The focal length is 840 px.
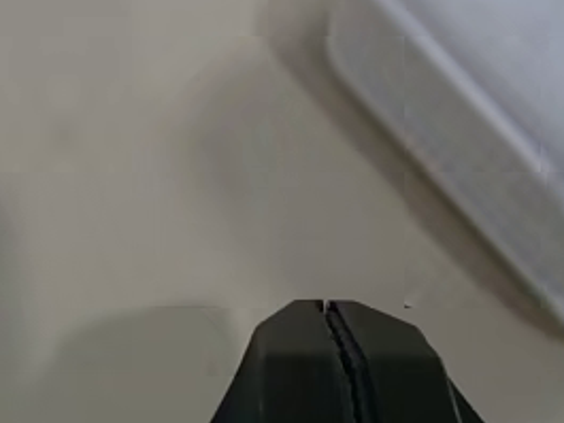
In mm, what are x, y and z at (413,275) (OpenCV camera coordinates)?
(20, 10, 125)

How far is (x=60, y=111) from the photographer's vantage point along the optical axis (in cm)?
13.1

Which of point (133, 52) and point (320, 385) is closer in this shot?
point (320, 385)

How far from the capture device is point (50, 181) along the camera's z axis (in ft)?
0.412

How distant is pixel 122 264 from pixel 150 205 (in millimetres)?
10

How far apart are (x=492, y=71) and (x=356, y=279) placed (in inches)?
1.39

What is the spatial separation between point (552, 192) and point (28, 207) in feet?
0.240

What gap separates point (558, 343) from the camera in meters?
0.123

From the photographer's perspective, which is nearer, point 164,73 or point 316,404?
point 316,404

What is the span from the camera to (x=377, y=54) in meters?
0.121

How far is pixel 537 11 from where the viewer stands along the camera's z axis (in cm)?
11.3

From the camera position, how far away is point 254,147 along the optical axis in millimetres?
132

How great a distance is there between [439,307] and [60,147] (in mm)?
62

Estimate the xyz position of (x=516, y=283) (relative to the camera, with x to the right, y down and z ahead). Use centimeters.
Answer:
(3.5, 1.1, 12.6)

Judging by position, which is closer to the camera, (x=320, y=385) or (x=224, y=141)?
(x=320, y=385)

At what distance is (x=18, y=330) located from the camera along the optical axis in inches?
4.49

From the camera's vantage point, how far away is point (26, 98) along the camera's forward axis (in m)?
0.131

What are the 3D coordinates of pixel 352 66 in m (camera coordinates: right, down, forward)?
(0.010, -0.021, 0.128)

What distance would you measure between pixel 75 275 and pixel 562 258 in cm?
6.7

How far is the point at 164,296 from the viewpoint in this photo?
119 millimetres

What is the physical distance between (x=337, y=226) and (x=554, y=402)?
0.041m
